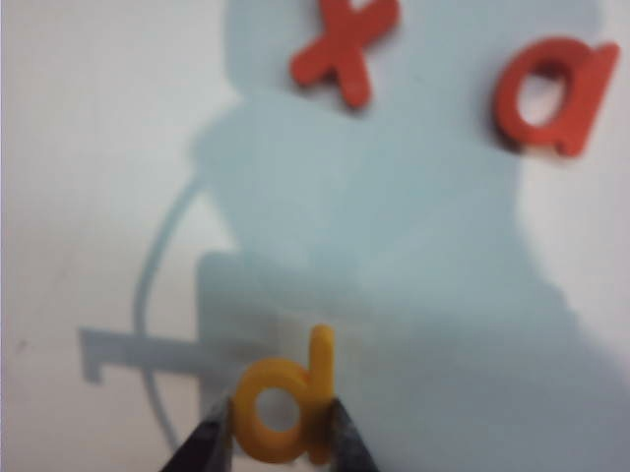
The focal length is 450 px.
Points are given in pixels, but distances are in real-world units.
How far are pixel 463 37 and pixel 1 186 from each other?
5.20 inches

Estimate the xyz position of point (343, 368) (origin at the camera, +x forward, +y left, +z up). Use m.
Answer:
(0.123, -0.006, -0.037)

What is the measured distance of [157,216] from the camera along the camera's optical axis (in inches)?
4.87

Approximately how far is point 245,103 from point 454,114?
50mm

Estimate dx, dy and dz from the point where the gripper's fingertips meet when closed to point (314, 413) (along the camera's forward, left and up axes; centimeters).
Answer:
(0.3, -0.8, -0.2)

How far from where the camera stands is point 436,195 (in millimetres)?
107

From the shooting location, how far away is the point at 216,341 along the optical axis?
129 mm

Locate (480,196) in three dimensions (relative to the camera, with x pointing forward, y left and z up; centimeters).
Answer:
(10.5, -3.8, 0.9)

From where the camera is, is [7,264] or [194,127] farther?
[7,264]

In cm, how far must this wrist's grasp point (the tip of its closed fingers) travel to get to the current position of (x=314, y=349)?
1.4

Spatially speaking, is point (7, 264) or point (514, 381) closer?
point (514, 381)

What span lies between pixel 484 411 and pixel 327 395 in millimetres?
47

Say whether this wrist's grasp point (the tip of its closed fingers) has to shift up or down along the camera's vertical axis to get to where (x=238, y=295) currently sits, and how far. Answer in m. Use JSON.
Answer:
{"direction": "up", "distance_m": 0.020}

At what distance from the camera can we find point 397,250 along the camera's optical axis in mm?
112

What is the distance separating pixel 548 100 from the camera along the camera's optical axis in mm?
97

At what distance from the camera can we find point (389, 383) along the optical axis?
0.121 metres

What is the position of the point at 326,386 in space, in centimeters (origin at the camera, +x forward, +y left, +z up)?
(9.8, -0.1, -3.3)

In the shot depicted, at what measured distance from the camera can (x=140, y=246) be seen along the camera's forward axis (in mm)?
127

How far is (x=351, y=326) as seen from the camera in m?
0.119

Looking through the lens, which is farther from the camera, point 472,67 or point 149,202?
point 149,202

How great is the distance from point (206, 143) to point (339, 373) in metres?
0.071

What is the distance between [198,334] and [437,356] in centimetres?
6.7

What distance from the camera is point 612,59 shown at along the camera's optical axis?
90 mm

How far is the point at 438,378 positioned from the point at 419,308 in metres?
0.020

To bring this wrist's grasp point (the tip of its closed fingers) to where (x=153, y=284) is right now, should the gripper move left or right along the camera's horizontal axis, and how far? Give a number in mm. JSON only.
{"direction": "left", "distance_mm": 39}
